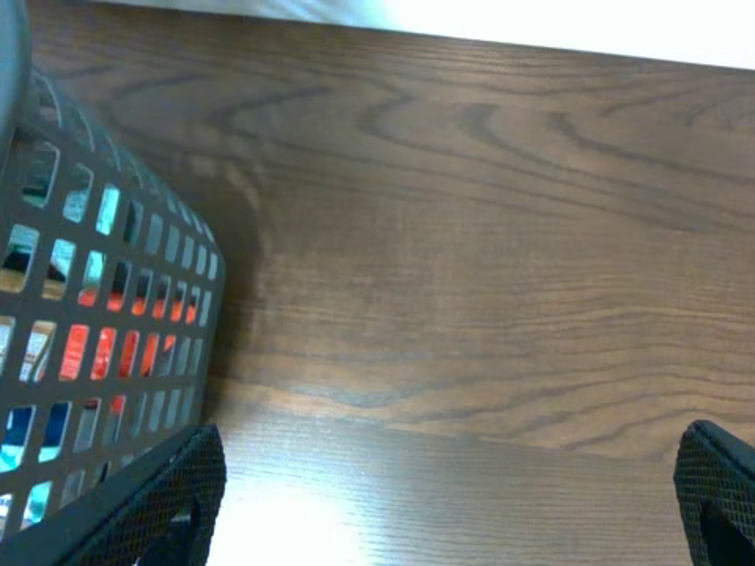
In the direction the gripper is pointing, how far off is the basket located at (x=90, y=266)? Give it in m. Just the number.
0.146

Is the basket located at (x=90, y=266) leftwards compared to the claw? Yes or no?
yes

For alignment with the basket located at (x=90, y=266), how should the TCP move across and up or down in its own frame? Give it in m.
left: 0.172, then down: 0.022

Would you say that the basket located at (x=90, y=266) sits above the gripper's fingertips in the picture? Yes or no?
yes

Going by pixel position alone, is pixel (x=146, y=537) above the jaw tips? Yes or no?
no

